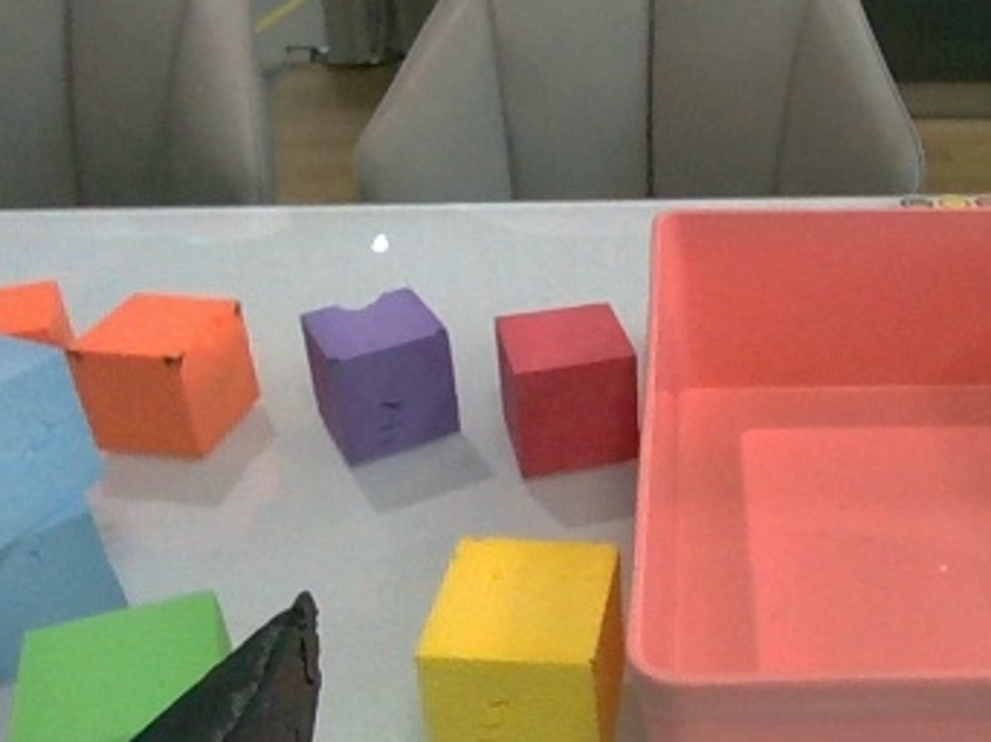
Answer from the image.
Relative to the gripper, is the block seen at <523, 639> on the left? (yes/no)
yes

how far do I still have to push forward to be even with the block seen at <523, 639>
0.209m

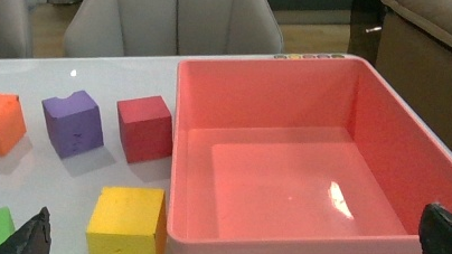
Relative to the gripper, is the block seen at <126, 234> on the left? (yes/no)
yes

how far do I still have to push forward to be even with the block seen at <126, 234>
0.198m

